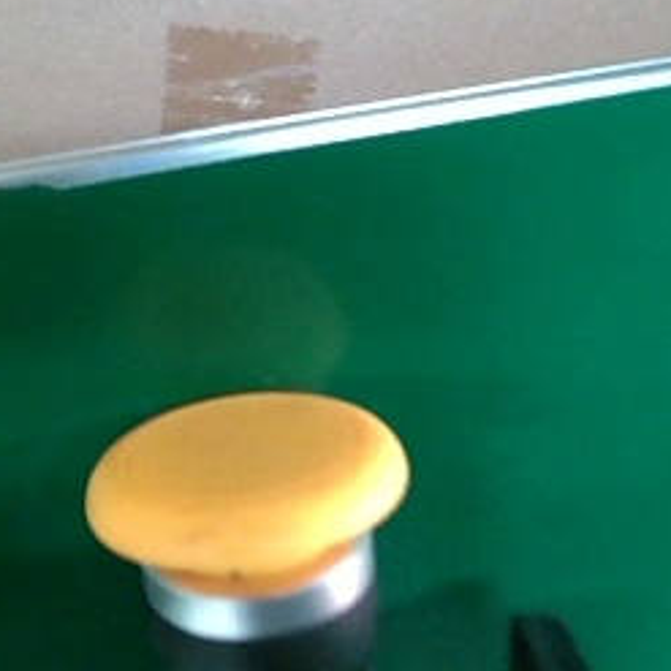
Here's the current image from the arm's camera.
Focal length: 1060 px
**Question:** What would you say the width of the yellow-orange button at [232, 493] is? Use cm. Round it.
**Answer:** 4 cm

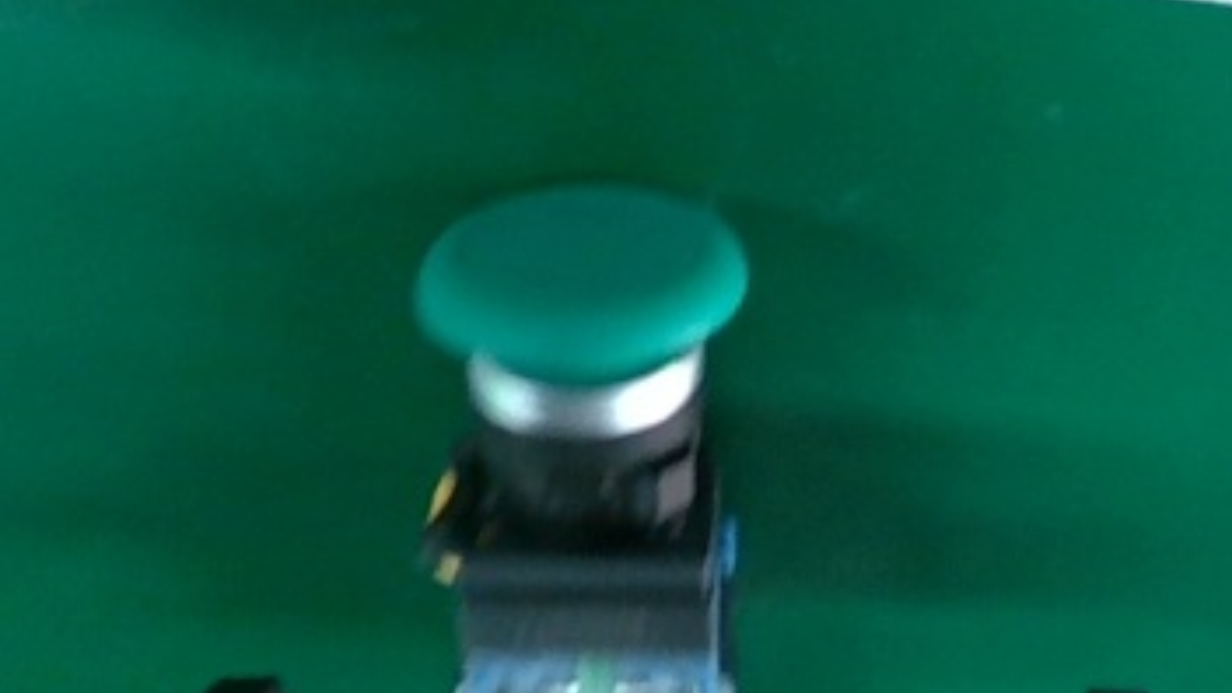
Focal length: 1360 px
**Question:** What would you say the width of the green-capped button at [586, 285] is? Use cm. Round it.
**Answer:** 4 cm

